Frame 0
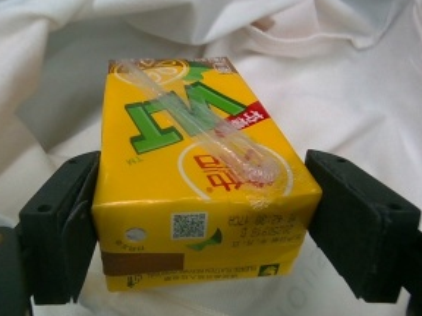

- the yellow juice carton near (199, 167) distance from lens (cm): 8.3
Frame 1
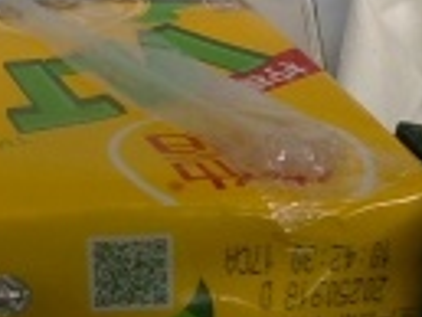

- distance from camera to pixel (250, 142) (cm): 8.5
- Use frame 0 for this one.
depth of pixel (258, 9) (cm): 20.7
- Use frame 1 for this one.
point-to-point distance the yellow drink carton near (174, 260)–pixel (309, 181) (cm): 1.7
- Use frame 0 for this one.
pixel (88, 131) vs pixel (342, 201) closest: pixel (342, 201)
